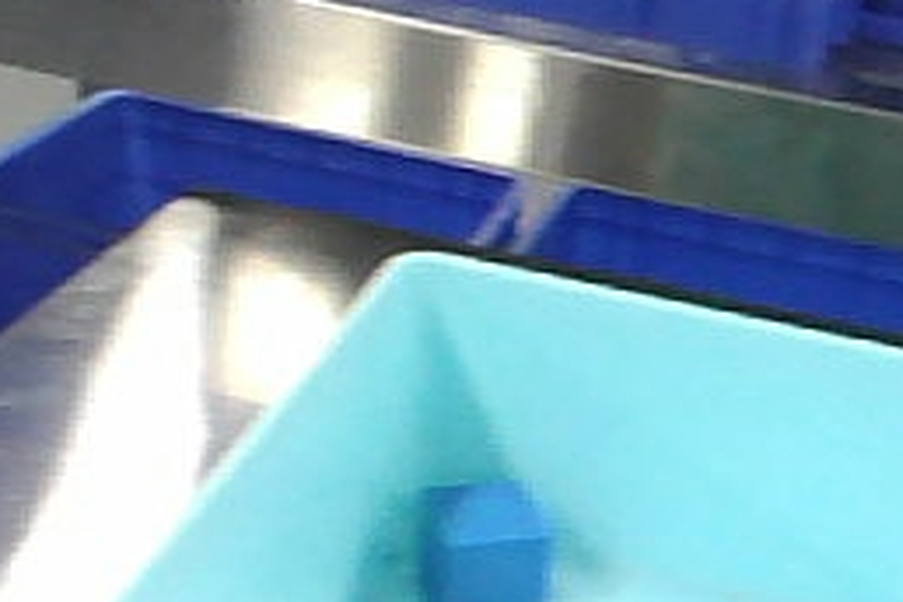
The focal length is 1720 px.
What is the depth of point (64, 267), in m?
1.343
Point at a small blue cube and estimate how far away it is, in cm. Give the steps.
Position in the image: (484, 558)
Endpoints: (421, 554), (551, 554)
Size in the image = 551 - 421 = 130 px
Real size ≈ 4.1 cm
Distance = focal length · real size / size in the image = 1720 · 4.1 / 130 = 54.2 cm
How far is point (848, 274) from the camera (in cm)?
153.3
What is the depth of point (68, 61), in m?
0.804
